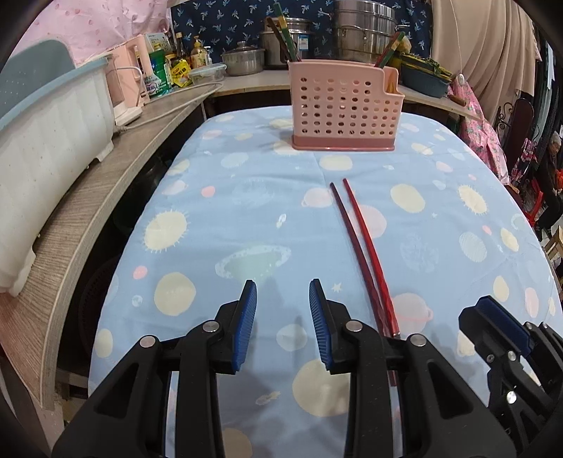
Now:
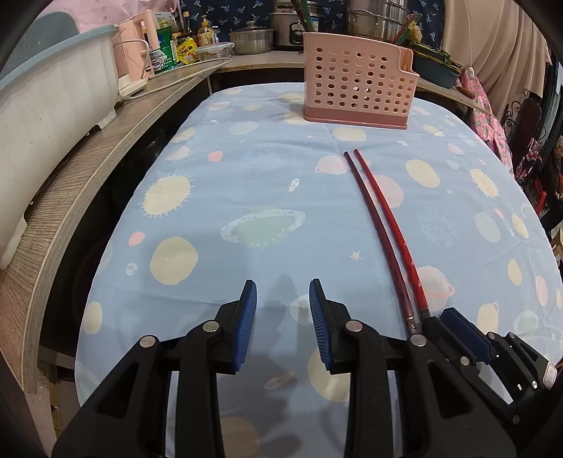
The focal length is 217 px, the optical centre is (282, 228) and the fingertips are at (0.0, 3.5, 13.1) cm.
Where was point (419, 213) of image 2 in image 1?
[400, 241]
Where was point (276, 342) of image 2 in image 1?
[264, 365]
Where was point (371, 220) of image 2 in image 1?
[353, 251]
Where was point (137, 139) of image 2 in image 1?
[135, 175]
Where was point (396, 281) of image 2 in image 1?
[375, 309]
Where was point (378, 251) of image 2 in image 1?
[359, 281]
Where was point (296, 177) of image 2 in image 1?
[283, 212]
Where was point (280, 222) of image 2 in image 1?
[268, 258]
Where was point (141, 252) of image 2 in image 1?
[145, 286]
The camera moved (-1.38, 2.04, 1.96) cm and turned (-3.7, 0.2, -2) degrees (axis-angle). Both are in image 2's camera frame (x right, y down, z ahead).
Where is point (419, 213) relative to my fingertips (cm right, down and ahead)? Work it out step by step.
In image 1: (400, 241)
Lens distortion: too large to triangulate
Depth by eye ≈ 19.4 cm
Right of the camera ≈ 14.3 cm
Down from the camera ≈ -1.6 cm
From the fingertips = (right, down, depth) - fingertips = (14.3, -1.6, 19.4) - (0.0, 3.5, 13.1) = (14.3, -5.1, 6.3) cm
Would the fingertips close on that exact spot? no
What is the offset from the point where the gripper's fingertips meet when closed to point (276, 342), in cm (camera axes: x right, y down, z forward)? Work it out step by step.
In image 1: (264, 365)
Lens distortion: too large to triangulate
Depth by eye ≈ 13.3 cm
Right of the camera ≈ -0.4 cm
Down from the camera ≈ 7.8 cm
From the fingertips = (right, down, depth) - fingertips = (-0.4, 7.8, 13.3) - (0.0, 3.5, 13.1) = (-0.4, 4.3, 0.2) cm
Would the fingertips close on that exact spot? no
